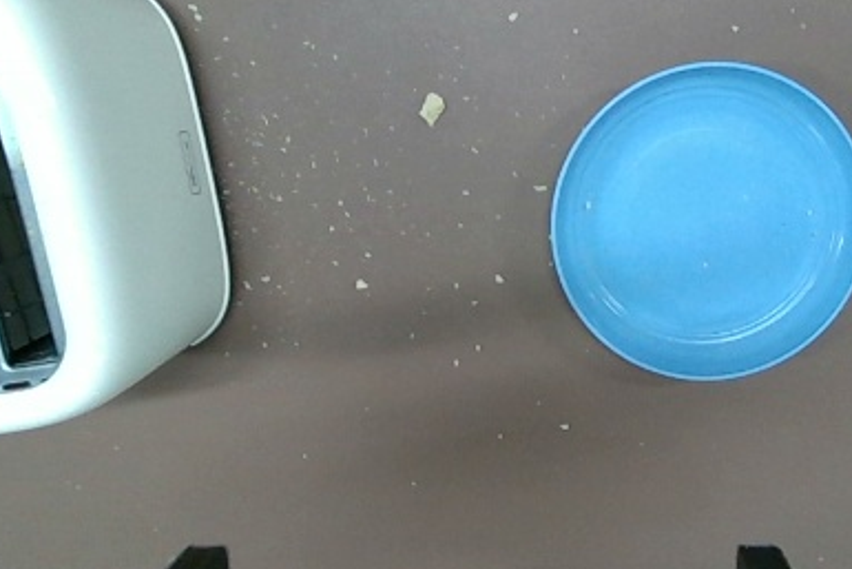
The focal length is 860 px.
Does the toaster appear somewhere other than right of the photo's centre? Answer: yes
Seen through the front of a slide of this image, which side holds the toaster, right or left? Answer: left
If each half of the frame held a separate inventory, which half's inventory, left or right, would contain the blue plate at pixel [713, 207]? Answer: right
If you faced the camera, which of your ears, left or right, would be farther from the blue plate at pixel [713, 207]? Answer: right
